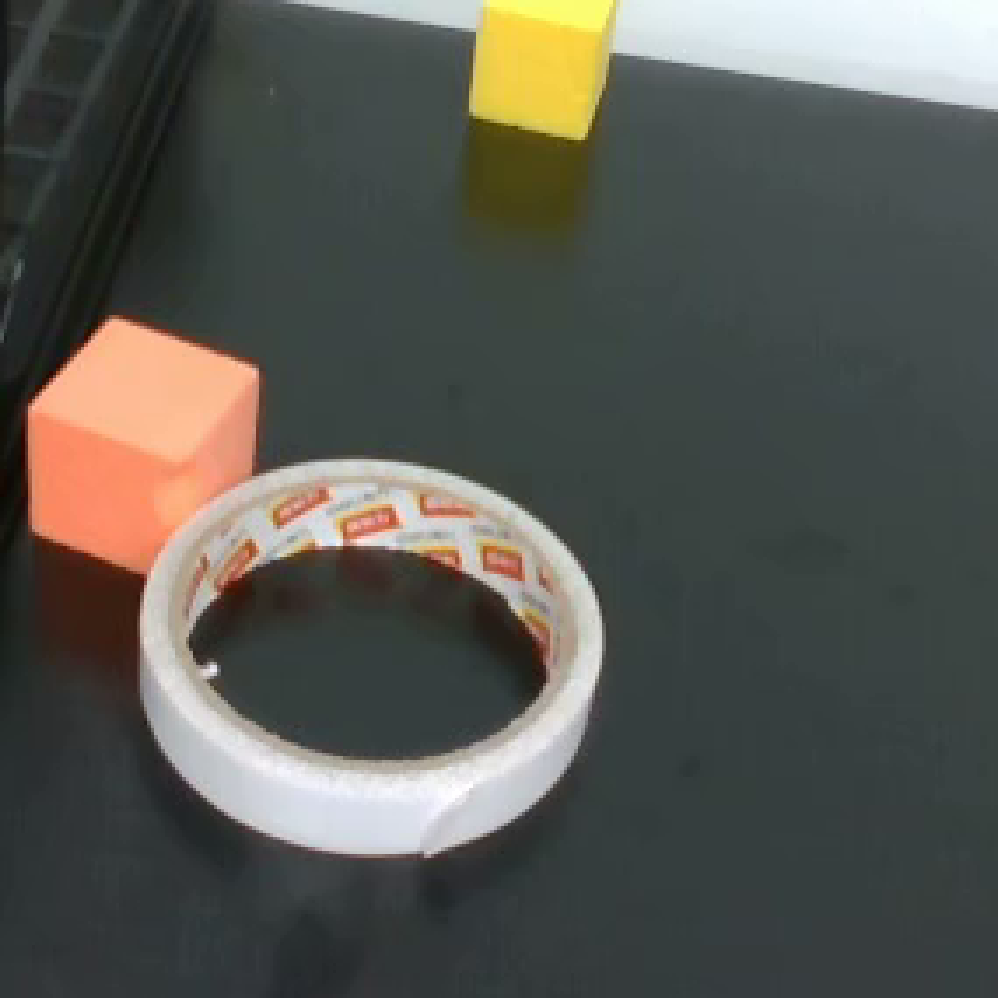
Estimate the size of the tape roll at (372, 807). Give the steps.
Physical size ≈ 9.2 cm
Edges: (145, 658), (600, 658)
Size in the image = 600 - 145 = 455 px
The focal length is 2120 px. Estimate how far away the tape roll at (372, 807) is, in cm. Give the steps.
Depth = focal length · physical size / size in the image = 2120 · 9.2 / 455 = 42.9 cm
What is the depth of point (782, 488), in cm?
51.8
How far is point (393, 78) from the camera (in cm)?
63.1
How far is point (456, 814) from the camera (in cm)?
41.5
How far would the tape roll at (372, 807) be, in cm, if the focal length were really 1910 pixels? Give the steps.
Depth = focal length · physical size / size in the image = 1910 · 9.2 / 455 = 38.6 cm
